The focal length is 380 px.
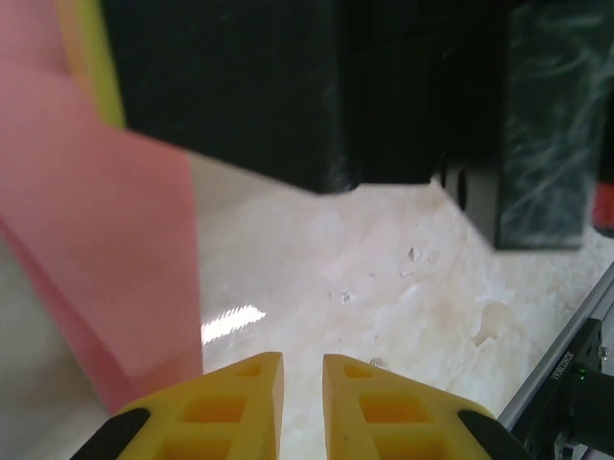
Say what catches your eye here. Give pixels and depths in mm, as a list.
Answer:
- paper [106, 259]: 96 mm
- aluminium rail [551, 375]: 308 mm

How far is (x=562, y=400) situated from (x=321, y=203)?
0.986ft

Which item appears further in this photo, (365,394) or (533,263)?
(533,263)

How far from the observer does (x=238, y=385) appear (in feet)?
0.236

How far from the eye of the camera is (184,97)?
4.5 centimetres

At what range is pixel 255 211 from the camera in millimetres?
123

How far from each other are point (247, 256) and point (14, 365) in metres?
0.064

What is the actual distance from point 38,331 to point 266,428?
2.47 inches

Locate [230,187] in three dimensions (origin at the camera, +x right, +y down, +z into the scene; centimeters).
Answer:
(-2.2, -1.4, 11.6)

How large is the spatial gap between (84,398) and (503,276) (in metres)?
0.241

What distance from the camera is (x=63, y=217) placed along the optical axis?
0.089 metres

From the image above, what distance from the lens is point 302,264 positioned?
0.136 meters

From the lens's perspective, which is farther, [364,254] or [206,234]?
[364,254]

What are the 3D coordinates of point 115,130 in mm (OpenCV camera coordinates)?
(-47, -26, 95)

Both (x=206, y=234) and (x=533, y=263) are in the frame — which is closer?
(x=206, y=234)

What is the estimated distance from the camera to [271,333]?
0.129 m

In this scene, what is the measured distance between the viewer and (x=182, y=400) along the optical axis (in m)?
0.067

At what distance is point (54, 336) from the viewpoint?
90 mm
